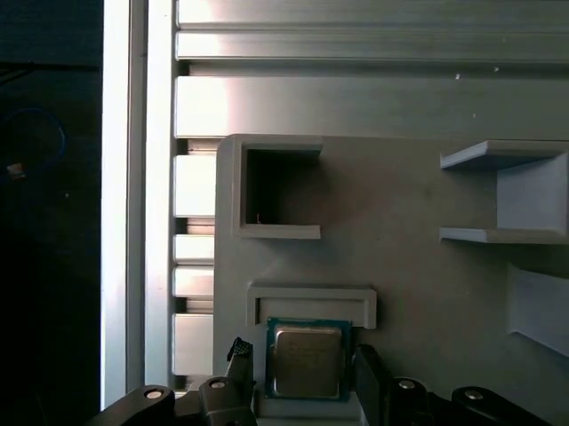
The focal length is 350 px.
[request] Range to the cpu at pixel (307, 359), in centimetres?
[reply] 15.4cm
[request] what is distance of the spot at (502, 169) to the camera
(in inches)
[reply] 6.3in
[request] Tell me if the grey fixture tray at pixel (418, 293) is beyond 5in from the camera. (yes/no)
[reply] yes
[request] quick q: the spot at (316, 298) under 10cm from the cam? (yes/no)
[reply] no
